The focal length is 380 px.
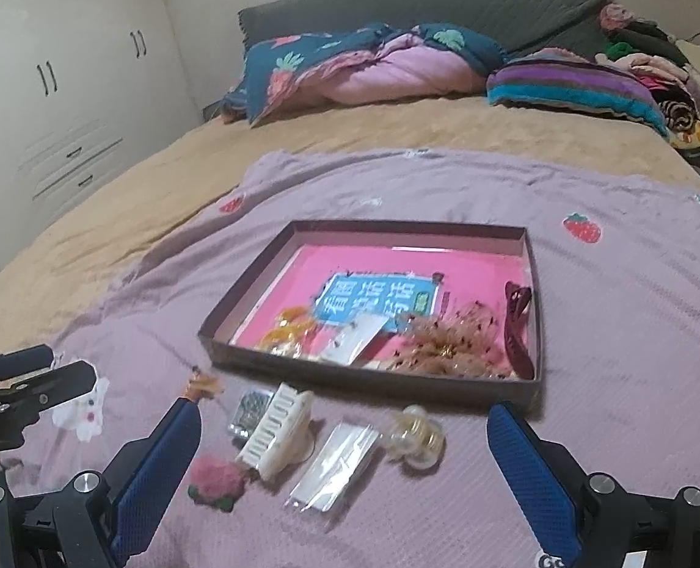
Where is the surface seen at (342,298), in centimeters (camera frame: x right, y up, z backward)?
(-0.7, -1.5, -39.9)

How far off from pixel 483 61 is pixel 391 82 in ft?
1.129

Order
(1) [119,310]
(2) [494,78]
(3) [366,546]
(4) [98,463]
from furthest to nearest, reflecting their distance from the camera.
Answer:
(2) [494,78]
(1) [119,310]
(4) [98,463]
(3) [366,546]

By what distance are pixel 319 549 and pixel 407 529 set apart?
0.059 m

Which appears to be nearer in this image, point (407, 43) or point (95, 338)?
point (95, 338)

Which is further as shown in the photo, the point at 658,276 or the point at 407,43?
the point at 407,43

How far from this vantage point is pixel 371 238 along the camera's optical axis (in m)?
0.474

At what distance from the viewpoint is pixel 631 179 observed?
53.3 centimetres

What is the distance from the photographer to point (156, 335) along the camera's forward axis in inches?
15.58

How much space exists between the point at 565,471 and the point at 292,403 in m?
0.216

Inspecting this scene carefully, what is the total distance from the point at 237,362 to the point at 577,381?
0.302 meters

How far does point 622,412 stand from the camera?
9.01 inches

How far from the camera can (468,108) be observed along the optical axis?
3.408ft

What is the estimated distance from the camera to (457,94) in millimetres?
1228

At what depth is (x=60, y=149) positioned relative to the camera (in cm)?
165.3

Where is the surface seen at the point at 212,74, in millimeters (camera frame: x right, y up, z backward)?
(-1021, 1596, -2383)

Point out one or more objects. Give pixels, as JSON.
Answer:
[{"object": "dark clip", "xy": [518, 322]}]

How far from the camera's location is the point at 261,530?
0.214m
